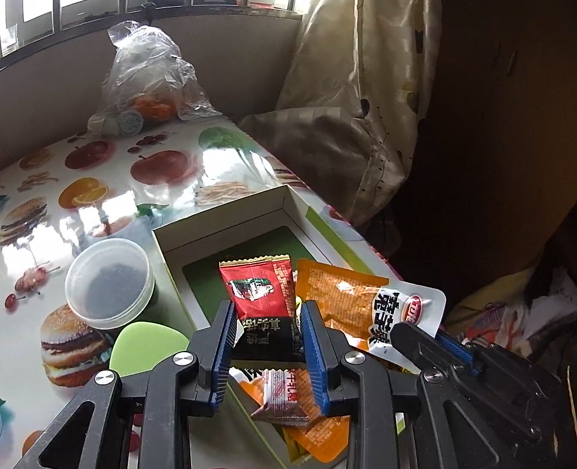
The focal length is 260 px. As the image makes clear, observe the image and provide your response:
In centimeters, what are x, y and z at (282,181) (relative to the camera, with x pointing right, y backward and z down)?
(-0.7, -33.8, -6.9)

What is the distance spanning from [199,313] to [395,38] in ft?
2.078

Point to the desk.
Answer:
[31,193]

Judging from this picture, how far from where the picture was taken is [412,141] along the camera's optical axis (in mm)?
559

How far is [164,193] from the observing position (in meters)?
0.293

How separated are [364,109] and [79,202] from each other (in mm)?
551

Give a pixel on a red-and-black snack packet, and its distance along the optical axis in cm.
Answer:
(263, 305), 11.8 cm

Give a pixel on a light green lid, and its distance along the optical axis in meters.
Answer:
(147, 348), 0.121 meters

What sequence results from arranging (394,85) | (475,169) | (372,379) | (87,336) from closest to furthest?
(372,379) → (87,336) → (394,85) → (475,169)

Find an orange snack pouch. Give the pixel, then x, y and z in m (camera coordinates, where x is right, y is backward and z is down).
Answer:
[349,305], at (0.042, -0.172, 0.048)

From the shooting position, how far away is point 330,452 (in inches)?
4.93

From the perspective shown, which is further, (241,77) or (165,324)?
(241,77)

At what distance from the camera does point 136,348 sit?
119mm

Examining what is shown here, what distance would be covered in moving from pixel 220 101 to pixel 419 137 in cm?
55.1

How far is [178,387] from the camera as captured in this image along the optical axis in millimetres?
64

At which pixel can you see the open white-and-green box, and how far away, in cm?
(225, 228), 26.2 cm

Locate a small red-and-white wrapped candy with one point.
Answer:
(283, 400)

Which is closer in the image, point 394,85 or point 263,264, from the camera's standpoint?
point 263,264

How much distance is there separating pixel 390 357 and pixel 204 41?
2.088ft

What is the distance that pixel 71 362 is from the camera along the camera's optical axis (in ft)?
0.476

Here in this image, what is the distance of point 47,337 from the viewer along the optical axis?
0.490 feet

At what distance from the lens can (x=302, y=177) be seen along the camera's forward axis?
60.9 cm

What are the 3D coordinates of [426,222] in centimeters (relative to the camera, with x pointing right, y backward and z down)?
(46.9, -80.7, -4.2)
